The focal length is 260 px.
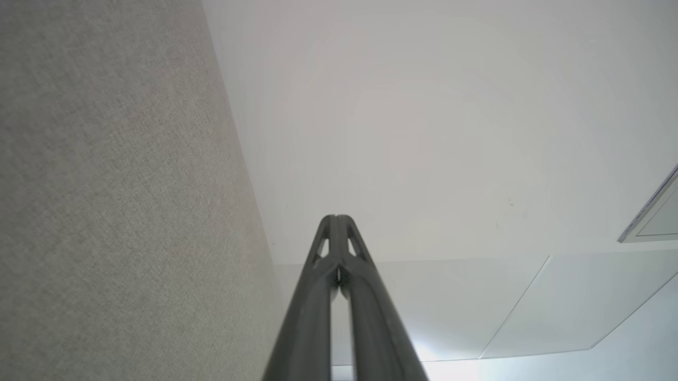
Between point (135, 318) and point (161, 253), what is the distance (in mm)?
49

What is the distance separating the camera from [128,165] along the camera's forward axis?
178 millimetres

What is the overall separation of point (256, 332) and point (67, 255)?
35.2cm

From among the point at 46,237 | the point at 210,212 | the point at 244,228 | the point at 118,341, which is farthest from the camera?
the point at 244,228

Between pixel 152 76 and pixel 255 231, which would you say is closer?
pixel 152 76

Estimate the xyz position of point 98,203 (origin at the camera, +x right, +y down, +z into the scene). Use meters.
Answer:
(-0.145, 0.012, 0.154)

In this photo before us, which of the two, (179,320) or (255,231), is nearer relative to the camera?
(179,320)

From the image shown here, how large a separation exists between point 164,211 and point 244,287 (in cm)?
21.3

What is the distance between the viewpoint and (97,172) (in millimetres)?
153

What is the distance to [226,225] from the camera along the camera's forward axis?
13.02 inches

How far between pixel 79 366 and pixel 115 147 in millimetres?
131

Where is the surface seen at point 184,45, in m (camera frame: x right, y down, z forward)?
(-0.153, -0.137, 0.256)

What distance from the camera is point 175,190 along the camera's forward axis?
227 millimetres

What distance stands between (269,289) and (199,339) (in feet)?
0.871

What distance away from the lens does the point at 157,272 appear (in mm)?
201

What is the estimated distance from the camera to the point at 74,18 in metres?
0.139

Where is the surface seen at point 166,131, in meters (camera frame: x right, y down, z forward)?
(-0.146, -0.044, 0.220)

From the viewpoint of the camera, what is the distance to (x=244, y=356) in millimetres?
370

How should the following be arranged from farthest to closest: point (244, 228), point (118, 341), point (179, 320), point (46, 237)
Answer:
1. point (244, 228)
2. point (179, 320)
3. point (118, 341)
4. point (46, 237)

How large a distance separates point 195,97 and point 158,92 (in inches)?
2.50

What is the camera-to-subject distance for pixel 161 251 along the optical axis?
0.679 ft

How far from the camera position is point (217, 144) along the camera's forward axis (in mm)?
319

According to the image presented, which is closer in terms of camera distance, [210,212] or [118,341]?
[118,341]
